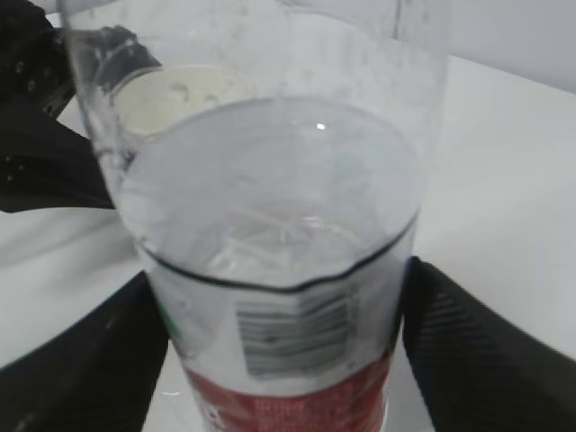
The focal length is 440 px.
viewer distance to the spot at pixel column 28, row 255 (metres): 0.252
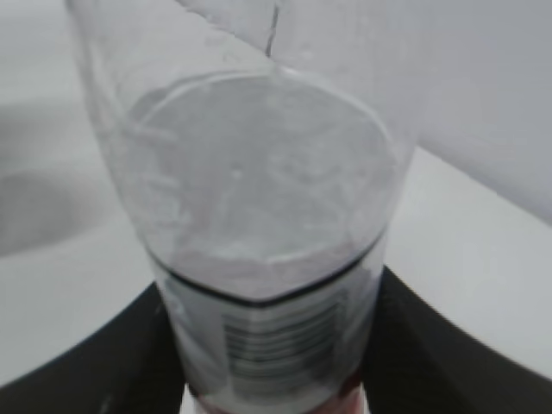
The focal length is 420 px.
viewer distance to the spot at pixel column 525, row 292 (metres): 0.247
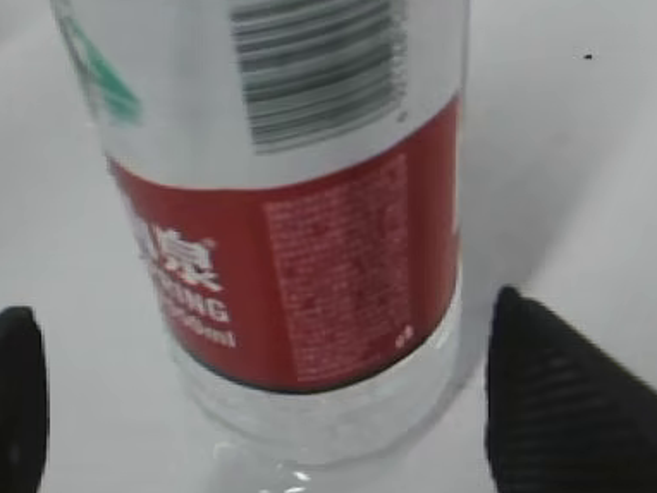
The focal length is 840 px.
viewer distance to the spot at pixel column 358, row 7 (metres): 0.088
